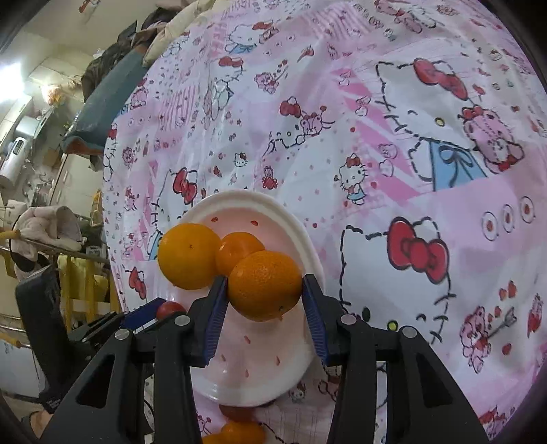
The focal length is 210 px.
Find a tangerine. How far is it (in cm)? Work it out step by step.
Location: (240, 244)
Endpoints: (216, 264), (254, 236)
Span in pixels = sqrt((254 - 216)**2 + (264 - 236)**2) = 47 px
Physical span ~ 4.0 cm
Depth = focal length * physical span / span in pixels = 210 * 4.0 / 47 = 17.9 cm
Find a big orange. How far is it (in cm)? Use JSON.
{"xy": [187, 250], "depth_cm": 17.3}
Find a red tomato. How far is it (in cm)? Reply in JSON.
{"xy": [168, 307], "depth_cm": 19.0}
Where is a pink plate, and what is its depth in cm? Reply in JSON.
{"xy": [261, 359], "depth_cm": 15.6}
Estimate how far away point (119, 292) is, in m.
0.36
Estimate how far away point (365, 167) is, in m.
0.14
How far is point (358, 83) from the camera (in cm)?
15.1
